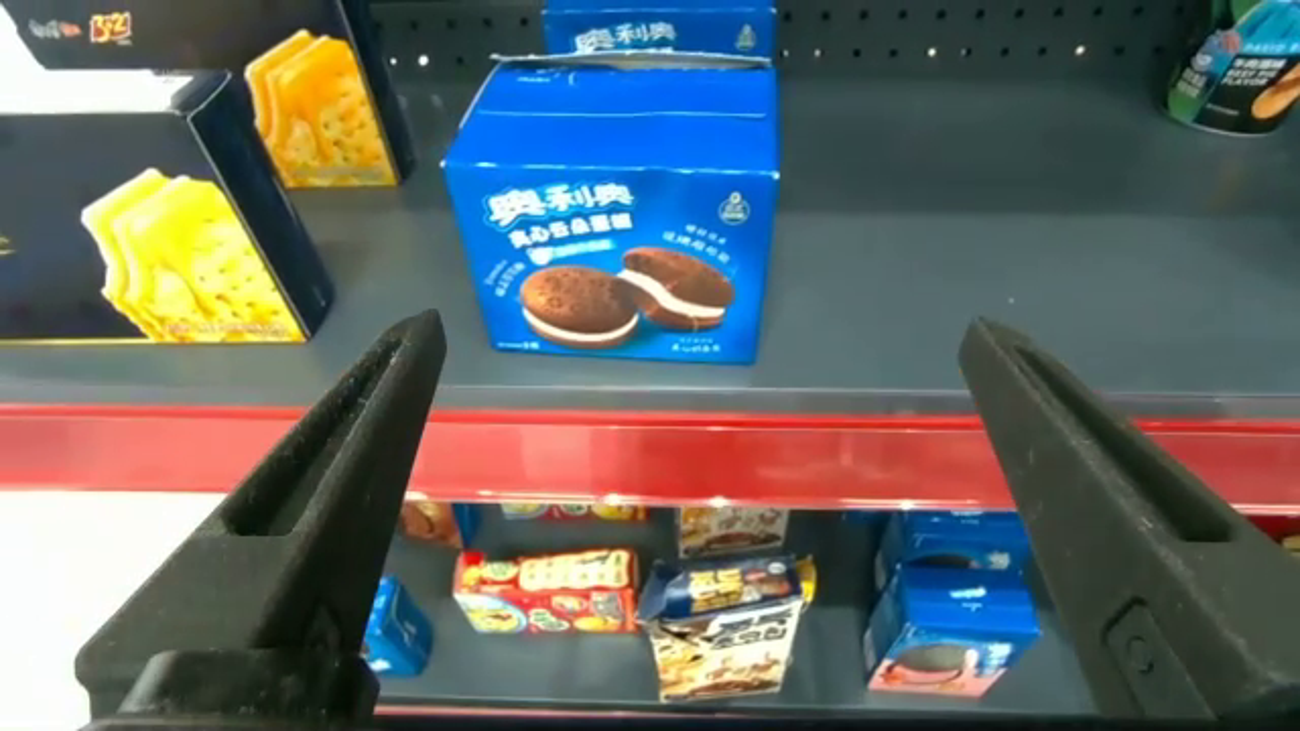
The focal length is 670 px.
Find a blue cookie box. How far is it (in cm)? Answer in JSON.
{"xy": [606, 153], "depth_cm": 21.8}
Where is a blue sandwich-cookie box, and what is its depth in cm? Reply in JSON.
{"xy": [955, 622], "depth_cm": 47.5}
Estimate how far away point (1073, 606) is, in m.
0.092
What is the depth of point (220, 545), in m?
0.074
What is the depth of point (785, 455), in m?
0.261
